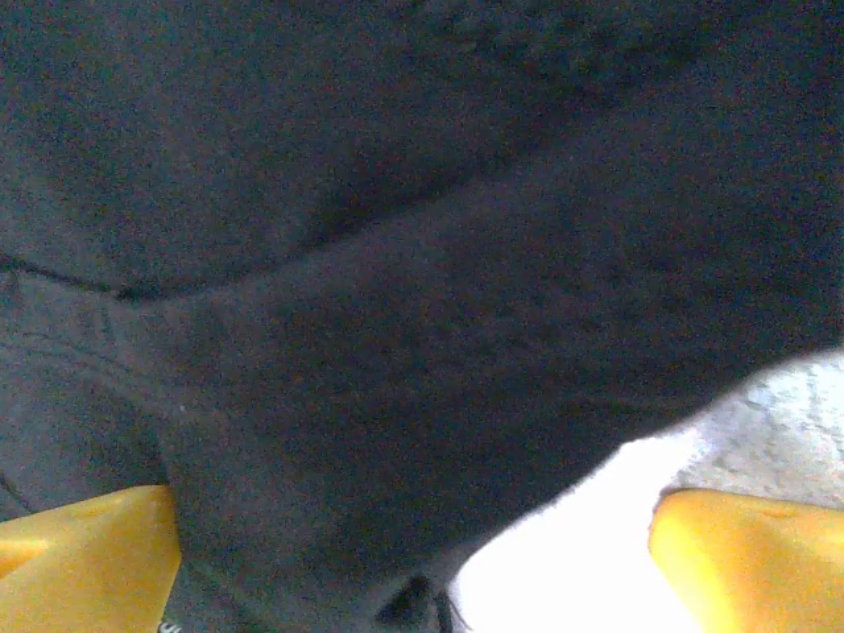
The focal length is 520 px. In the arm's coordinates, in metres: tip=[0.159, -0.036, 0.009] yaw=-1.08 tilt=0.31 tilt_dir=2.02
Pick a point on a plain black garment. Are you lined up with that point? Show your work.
Plain black garment: pixel (396, 263)
Spot straight below the gripper: (435, 511)
Gap right in the image ≈ -0.002 m
Gap up in the image ≈ 0.051 m
Image right, in the arm's axes = (cos(yaw), sin(yaw)) = (cos(-1.08), sin(-1.08)) = (0.471, -0.882)
Image up, in the arm's axes = (-sin(yaw), cos(yaw)) = (0.882, 0.471)
Move = gap right × image right + gap up × image up = -0.002 × (0.471, -0.882) + 0.051 × (0.882, 0.471) = (0.044, 0.026) m
Goal = tip + move = (0.159, -0.036) + (0.044, 0.026) = (0.203, -0.010) m
Length of the move = √(0.044² + 0.026²) = 0.051 m
Lined up (within 0.02 m)? 0.051 ≥ 0.02, so no
